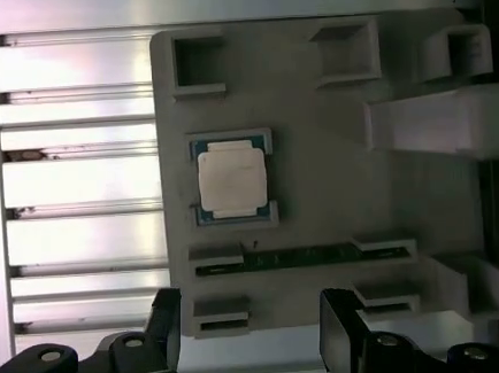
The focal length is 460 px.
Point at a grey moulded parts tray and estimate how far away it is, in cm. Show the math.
Location: (285, 210)
Edges: (162, 186), (472, 162)
Span in the image = √((472 - 162)² + (186 - 162)²) = 311 px
Actual span ≈ 21.3 cm
Distance = focal length · actual span / span in the image = 460 · 21.3 / 311 = 31.5 cm
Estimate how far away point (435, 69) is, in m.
0.28
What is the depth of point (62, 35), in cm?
31.2
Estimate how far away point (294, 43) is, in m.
0.31
